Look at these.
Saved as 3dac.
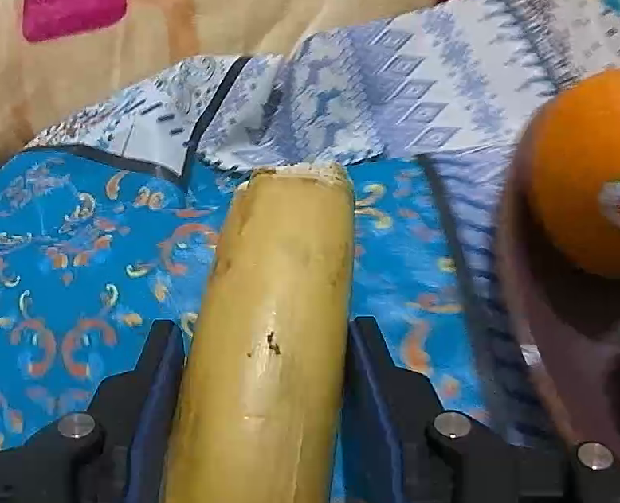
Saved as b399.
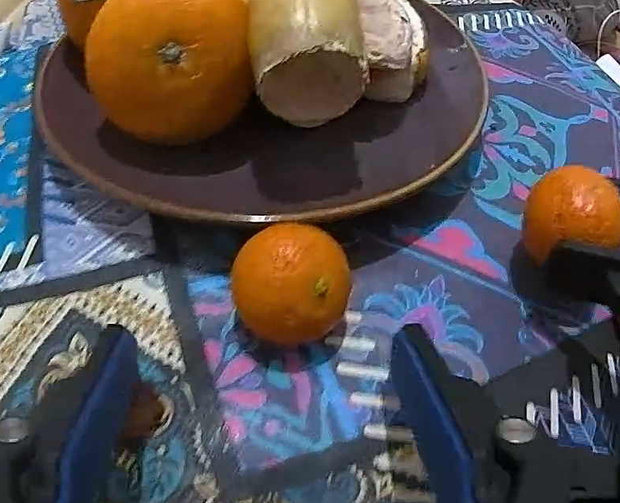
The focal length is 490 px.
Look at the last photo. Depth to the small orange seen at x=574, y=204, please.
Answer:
133 millimeters
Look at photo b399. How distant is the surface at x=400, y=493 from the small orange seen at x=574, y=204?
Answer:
96 millimeters
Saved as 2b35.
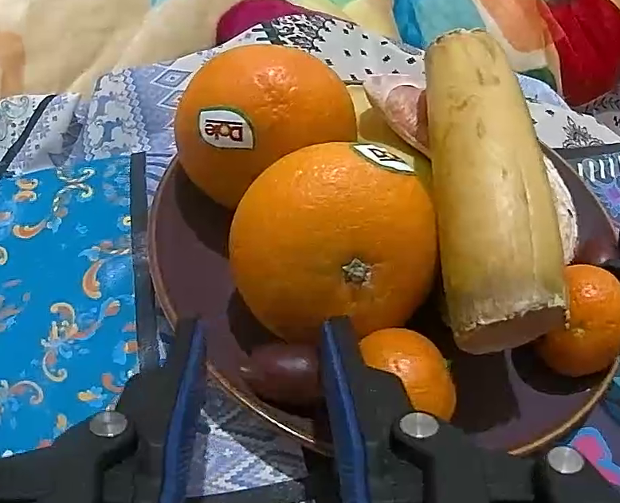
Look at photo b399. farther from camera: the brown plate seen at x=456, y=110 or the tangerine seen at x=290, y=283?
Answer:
the brown plate
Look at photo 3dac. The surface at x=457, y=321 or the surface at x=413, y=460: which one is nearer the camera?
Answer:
the surface at x=413, y=460
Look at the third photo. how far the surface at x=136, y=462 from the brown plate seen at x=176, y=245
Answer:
109 millimeters
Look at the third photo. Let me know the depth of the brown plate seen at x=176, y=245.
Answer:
170 millimeters
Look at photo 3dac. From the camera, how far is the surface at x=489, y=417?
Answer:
129 millimeters
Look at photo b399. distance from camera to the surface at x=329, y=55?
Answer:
126 millimeters
